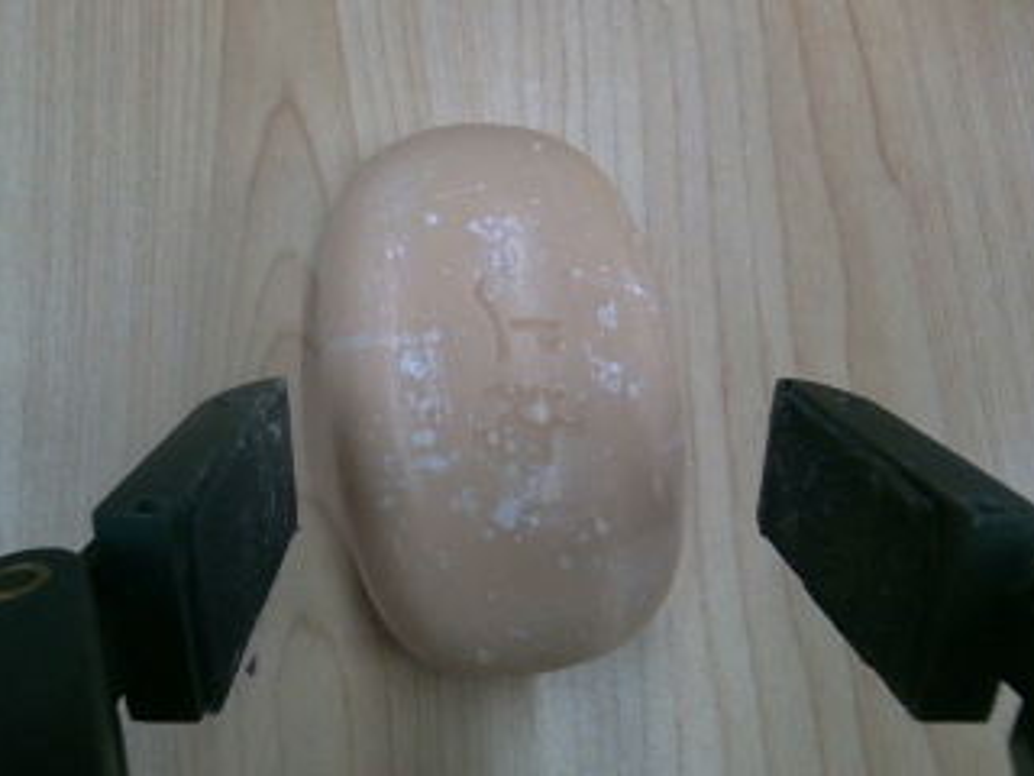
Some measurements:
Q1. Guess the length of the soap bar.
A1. approx. 8.7 cm

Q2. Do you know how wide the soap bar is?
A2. approx. 5.5 cm

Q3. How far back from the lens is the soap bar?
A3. approx. 10.4 cm

